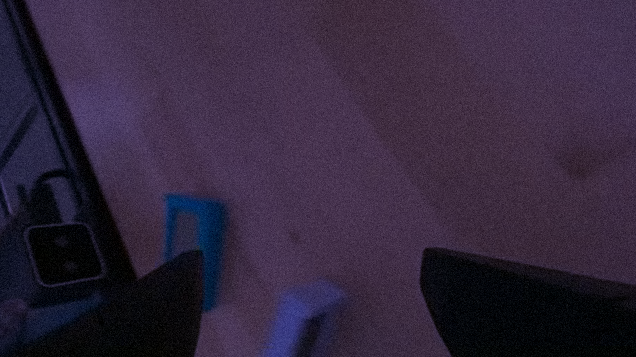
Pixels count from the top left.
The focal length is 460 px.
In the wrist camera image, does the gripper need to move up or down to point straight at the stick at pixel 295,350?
down
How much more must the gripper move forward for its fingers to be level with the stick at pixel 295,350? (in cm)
5.9
